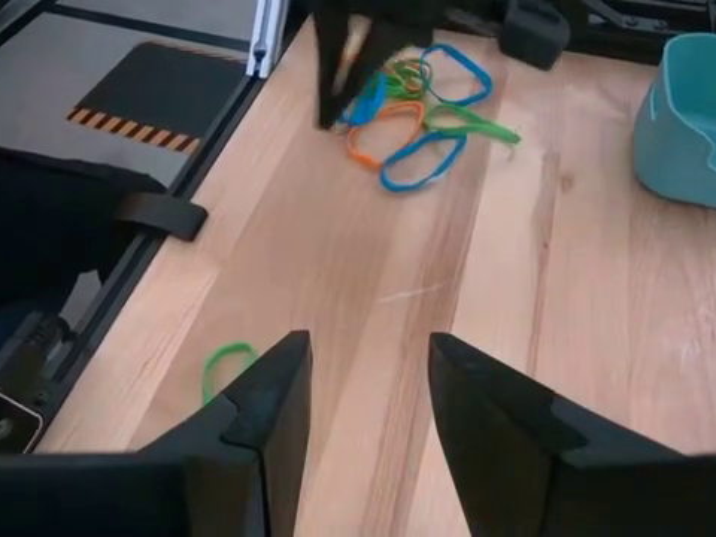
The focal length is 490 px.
Question: How far away does point column 540, row 279 sit from the point where this was shot? [m]
Answer: 0.293

Question: Distance to point column 15, row 27 exceeds distance to point column 106, row 400 by how much? [m]
Answer: 1.608

Question: Based on this photo, what's the distance between point column 55, row 133 and point column 713, row 366? [m]
Answer: 1.779

Question: From the viewpoint of this shot, is point column 96, row 190 under 0.2 m away? Reply YES or NO.
Answer: NO

